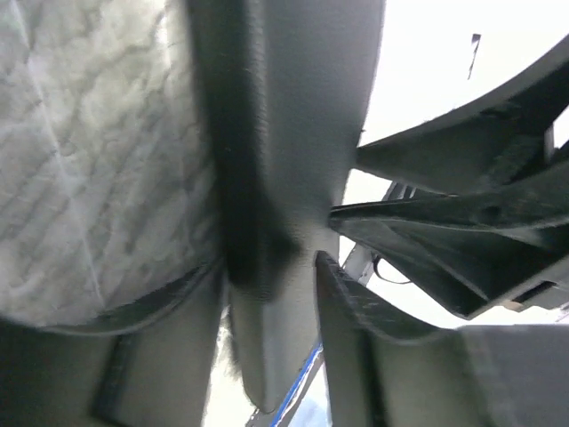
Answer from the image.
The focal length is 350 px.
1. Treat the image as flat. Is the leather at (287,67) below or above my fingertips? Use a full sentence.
In the image, the leather at (287,67) is above the fingertips.
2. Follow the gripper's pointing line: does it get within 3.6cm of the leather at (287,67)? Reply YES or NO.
NO
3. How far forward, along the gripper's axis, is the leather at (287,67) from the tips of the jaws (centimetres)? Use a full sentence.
The forward distance from the fingertips along the tool axis to the leather at (287,67) is 2.9cm.
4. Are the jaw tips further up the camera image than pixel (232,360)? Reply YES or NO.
YES.
